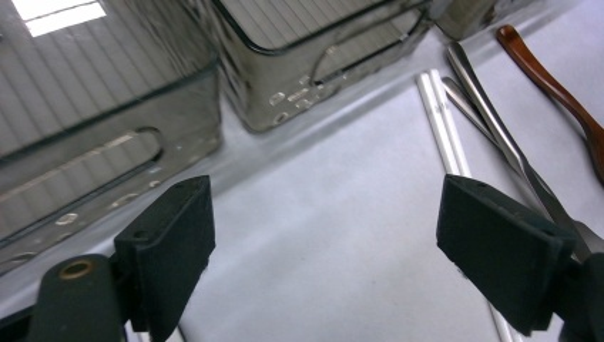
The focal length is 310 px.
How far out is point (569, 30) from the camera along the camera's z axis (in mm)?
284

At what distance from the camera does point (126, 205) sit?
16.4 centimetres

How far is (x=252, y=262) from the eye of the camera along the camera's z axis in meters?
0.167

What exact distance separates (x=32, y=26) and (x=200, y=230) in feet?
0.658

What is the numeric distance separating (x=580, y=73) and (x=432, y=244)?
0.222 metres

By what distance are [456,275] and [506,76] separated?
171 millimetres

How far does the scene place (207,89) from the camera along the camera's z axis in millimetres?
122

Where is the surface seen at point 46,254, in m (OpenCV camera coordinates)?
(-0.125, 0.041, 0.150)

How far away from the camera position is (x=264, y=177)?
0.606 feet

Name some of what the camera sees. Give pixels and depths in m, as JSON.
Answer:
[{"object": "white chopsticks", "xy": [443, 128], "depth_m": 0.219}]

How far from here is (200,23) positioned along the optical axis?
0.121 metres

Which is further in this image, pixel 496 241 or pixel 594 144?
pixel 594 144

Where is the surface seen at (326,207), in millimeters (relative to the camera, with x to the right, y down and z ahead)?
(15, 22, 185)

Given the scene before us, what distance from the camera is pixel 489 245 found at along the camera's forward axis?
0.251 ft

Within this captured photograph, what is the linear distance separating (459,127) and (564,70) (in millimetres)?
132

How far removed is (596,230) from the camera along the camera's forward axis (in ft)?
0.705

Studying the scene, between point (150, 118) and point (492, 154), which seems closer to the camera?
point (150, 118)

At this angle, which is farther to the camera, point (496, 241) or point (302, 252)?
point (302, 252)
